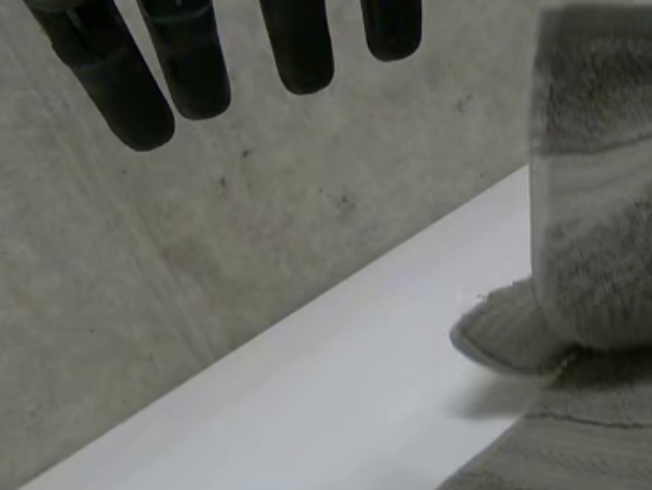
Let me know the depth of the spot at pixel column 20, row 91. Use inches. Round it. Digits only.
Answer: 25
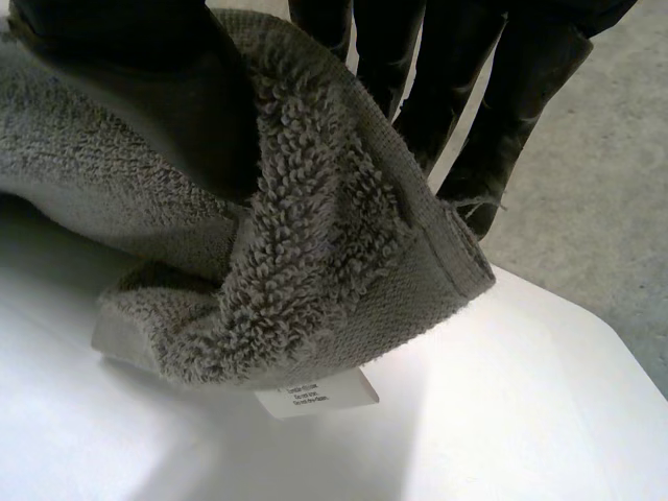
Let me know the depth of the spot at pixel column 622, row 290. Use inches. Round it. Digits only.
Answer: 24
